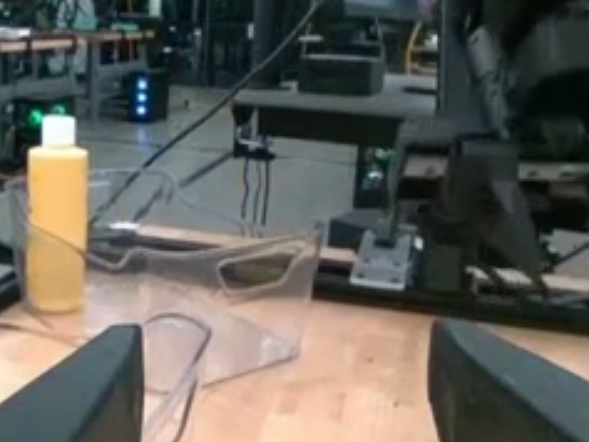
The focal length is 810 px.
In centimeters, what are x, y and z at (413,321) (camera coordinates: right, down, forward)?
(10.3, 8.8, 72.7)

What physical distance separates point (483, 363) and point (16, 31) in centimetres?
475.4

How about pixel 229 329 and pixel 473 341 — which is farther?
pixel 229 329

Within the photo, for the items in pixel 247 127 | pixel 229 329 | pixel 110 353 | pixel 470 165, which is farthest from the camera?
pixel 247 127

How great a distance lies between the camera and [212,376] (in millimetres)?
575

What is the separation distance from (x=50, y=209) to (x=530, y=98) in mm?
381

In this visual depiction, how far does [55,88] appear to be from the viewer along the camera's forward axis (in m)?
4.896

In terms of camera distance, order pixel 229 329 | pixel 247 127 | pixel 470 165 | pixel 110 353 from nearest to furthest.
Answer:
pixel 110 353, pixel 470 165, pixel 229 329, pixel 247 127

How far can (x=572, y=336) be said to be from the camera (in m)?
0.727

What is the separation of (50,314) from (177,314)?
18.6cm

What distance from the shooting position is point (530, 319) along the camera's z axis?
0.734 m

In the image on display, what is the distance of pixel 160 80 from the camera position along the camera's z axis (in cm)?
533.1

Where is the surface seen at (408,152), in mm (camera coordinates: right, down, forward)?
(67, -41, 496)

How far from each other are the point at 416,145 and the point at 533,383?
40.9 centimetres

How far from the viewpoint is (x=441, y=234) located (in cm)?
75.4

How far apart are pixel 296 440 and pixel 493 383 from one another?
1.444 feet

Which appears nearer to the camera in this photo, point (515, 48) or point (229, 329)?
point (515, 48)

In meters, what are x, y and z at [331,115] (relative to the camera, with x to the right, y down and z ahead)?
(0.049, -0.148, 1.141)

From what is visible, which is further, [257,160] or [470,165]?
[257,160]

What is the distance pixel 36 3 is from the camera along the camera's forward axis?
4.683m

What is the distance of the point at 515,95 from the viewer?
1.628 feet

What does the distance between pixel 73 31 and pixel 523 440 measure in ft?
16.568

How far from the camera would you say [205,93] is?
5.408 metres
